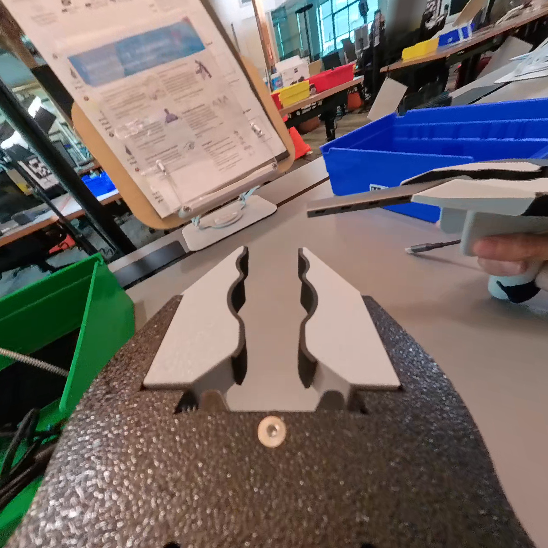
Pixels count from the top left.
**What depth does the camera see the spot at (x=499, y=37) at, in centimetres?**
Somewhere near 255 cm.

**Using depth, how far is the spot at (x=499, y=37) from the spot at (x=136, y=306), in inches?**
That's roughly 173 in.

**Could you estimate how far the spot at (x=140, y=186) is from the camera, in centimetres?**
The camera is 38 cm from the spot at (x=140, y=186).

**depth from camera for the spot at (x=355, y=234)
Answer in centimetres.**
Somewhere near 39 cm.

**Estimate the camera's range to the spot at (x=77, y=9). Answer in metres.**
0.36 m.

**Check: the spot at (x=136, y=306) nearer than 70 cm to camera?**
Yes.

